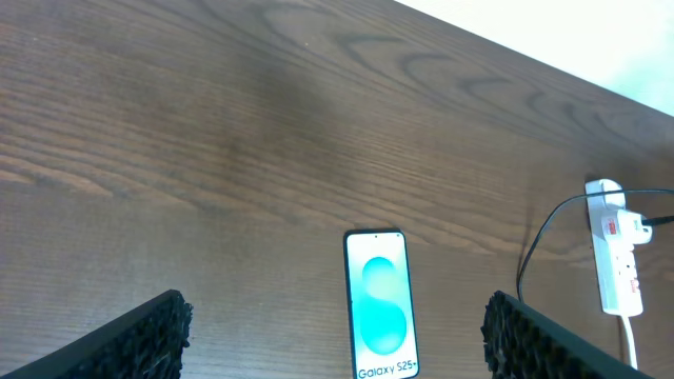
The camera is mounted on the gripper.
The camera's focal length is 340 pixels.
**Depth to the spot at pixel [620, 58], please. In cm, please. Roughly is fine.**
58

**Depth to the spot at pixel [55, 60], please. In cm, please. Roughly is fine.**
32

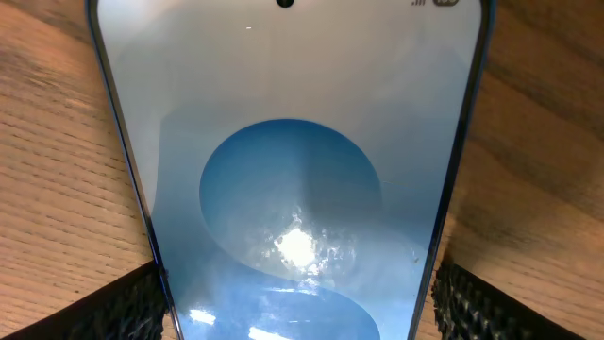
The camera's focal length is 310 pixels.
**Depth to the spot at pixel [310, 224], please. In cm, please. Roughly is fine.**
8

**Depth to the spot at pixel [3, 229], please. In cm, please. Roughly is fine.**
9

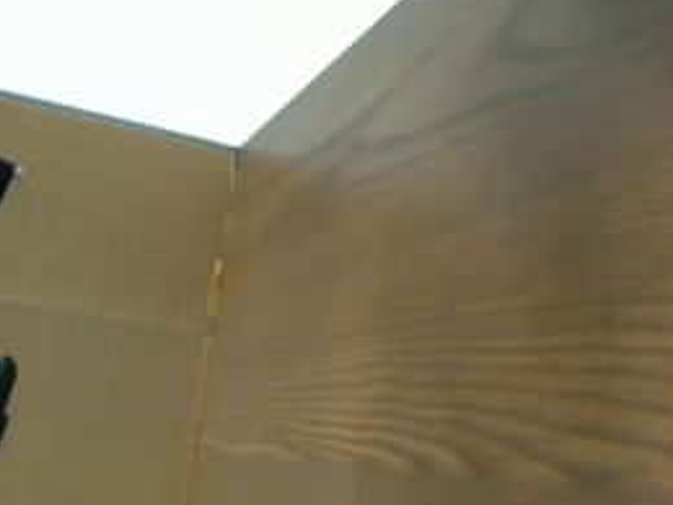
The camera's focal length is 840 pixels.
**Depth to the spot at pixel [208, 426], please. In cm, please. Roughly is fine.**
88

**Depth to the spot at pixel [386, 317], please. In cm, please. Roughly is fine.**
58

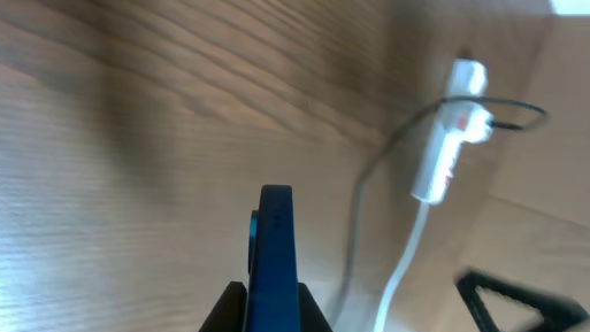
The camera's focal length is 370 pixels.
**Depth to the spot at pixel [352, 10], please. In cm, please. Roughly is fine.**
33

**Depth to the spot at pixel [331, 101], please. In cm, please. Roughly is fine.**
35

